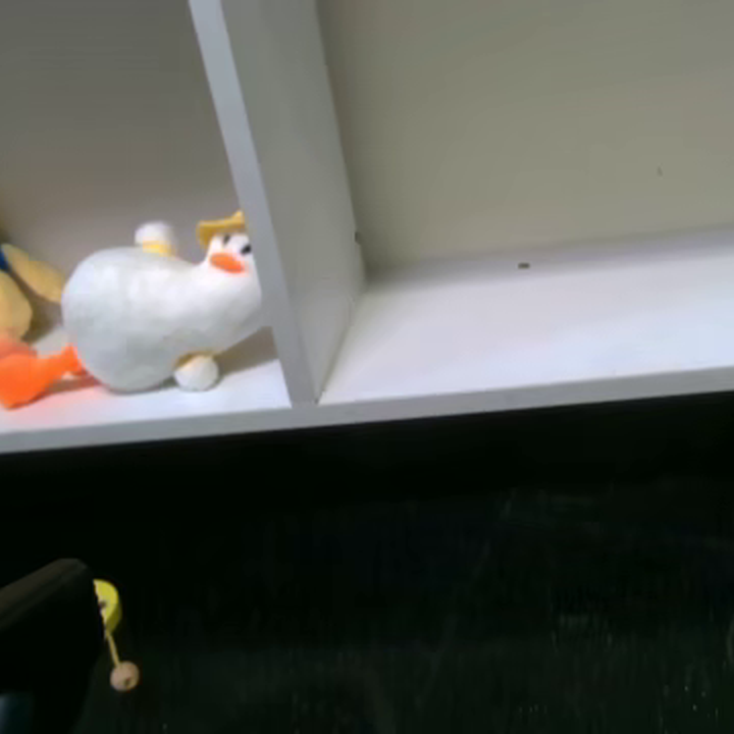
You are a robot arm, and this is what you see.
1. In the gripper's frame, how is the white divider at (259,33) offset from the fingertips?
2.8 in left; 2.6 in up; 9.7 in forward
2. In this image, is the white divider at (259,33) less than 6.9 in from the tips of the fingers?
nope
